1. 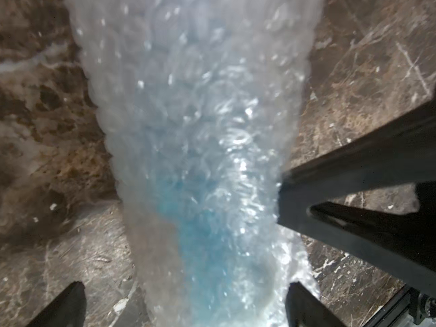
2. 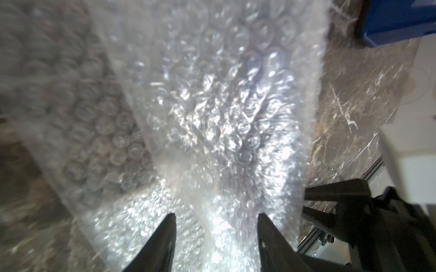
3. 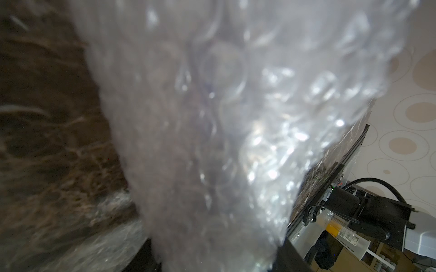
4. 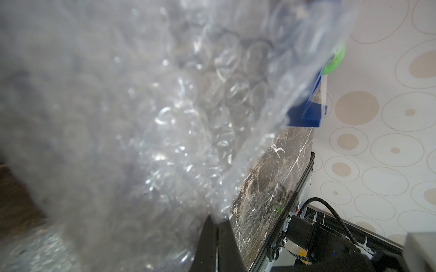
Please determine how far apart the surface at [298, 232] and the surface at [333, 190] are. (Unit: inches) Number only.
14.8
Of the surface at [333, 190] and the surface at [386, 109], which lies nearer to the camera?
surface at [386, 109]
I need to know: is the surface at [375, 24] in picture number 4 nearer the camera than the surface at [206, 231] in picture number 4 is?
no
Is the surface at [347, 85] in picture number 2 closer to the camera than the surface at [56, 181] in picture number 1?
no
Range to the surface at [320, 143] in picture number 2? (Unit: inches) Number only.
9.2
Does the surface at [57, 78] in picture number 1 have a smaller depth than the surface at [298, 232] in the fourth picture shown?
yes
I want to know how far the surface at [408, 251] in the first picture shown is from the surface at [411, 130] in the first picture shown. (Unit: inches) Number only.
1.6
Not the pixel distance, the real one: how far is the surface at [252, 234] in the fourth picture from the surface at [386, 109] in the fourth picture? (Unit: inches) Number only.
20.5
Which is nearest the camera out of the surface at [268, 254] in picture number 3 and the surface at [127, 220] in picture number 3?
surface at [268, 254] in picture number 3
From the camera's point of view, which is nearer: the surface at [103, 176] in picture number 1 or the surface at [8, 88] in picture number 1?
surface at [8, 88] in picture number 1
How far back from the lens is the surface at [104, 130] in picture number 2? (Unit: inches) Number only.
3.4
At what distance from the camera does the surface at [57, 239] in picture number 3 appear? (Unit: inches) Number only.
2.8
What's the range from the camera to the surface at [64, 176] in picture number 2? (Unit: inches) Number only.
3.3
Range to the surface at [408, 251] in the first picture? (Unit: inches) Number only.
3.7
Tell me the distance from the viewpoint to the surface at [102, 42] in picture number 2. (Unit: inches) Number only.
3.0
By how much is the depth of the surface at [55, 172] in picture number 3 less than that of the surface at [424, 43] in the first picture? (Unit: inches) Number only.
6.7
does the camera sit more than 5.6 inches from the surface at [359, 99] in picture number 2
yes
